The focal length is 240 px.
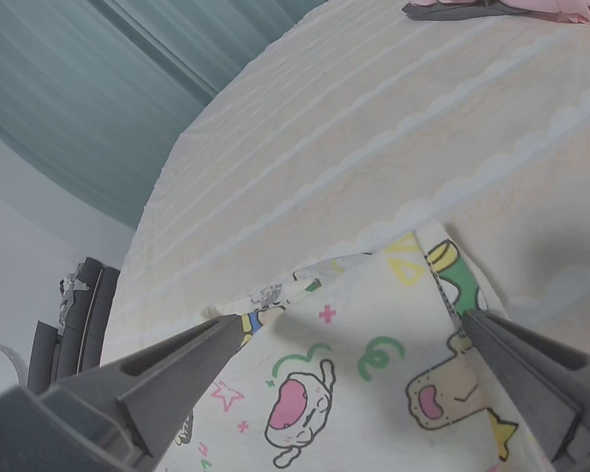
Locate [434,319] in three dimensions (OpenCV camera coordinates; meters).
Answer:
(0.055, 0.036, 0.088)

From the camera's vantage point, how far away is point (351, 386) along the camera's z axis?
0.098 meters

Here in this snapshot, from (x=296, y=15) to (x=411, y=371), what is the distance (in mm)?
1451

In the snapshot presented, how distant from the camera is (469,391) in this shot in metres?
0.069

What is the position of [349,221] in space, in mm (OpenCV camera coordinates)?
(39, -10, 171)

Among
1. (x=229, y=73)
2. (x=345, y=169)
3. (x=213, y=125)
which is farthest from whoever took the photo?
(x=229, y=73)

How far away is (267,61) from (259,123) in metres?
0.457

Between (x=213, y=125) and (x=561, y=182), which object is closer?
(x=561, y=182)

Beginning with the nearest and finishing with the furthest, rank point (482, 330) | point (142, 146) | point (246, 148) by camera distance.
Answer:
point (482, 330) < point (246, 148) < point (142, 146)

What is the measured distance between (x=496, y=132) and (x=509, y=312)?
110mm

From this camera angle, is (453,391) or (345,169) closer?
(453,391)

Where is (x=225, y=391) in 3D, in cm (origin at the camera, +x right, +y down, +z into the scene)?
(-4.3, 9.0, 13.2)

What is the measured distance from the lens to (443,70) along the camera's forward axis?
0.157 metres

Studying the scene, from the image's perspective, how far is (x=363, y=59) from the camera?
260 millimetres

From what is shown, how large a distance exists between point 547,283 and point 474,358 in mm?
50

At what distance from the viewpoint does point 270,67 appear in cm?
59.3

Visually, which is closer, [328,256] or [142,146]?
[328,256]

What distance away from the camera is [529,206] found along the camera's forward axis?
0.087 meters

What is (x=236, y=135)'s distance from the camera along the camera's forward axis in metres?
0.468

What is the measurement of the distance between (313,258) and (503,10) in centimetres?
31.7

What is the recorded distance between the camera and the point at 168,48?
40.76 inches

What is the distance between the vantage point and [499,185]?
10.2 cm

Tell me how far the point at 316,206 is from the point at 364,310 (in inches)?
4.57
